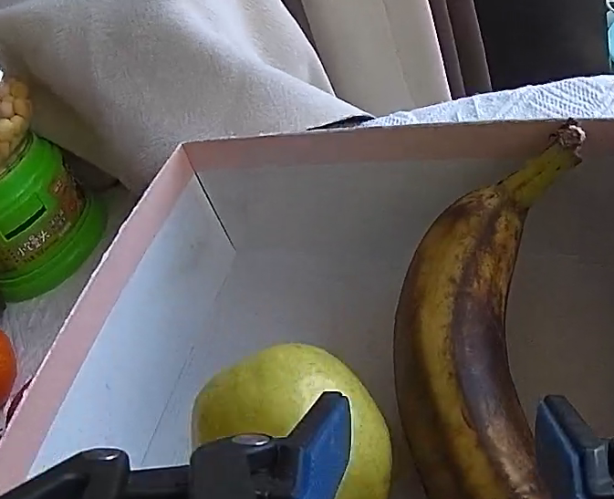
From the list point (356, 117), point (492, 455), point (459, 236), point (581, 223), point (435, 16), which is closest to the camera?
point (492, 455)

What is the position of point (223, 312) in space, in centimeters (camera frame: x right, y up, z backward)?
(-3.6, -2.7, -29.2)

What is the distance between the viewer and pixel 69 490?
8.7cm

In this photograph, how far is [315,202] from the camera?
10.50 inches

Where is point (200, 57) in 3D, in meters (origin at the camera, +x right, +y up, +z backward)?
(-0.052, 0.089, -0.310)

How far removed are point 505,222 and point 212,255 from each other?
5.34 inches

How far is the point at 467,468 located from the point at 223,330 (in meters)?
0.15

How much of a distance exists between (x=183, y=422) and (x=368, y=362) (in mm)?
76

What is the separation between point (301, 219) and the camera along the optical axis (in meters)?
0.28

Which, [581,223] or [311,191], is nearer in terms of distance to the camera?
[581,223]

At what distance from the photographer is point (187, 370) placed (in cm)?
27.5

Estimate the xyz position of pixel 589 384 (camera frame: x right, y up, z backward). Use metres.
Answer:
(0.092, -0.045, -0.207)

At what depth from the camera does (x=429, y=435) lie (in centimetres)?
17.3

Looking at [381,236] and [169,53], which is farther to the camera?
[169,53]

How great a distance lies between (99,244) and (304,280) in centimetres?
14.6

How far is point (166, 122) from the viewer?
0.31 meters

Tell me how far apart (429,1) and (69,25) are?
0.30 meters

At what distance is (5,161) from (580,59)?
34.39 inches

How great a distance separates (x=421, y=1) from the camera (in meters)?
0.49

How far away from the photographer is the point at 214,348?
278 mm

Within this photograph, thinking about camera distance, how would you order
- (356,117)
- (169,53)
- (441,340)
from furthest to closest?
1. (356,117)
2. (169,53)
3. (441,340)

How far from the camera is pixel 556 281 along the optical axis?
24.3 cm

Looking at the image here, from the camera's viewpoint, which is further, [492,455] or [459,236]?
[459,236]
